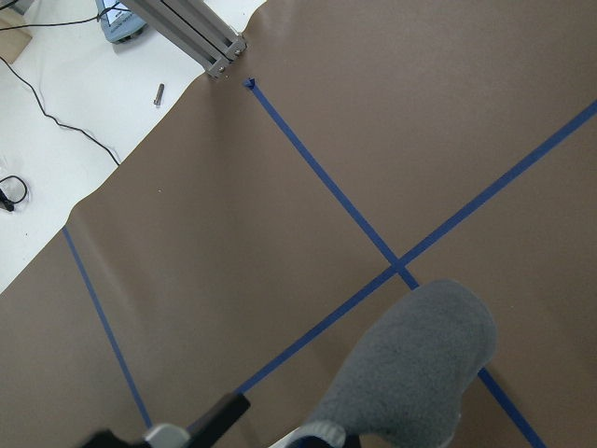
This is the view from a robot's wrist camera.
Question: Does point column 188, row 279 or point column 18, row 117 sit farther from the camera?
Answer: Point column 18, row 117

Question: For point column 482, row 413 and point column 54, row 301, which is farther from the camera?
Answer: Point column 54, row 301

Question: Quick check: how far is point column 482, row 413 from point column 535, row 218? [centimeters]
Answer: 19.7 cm

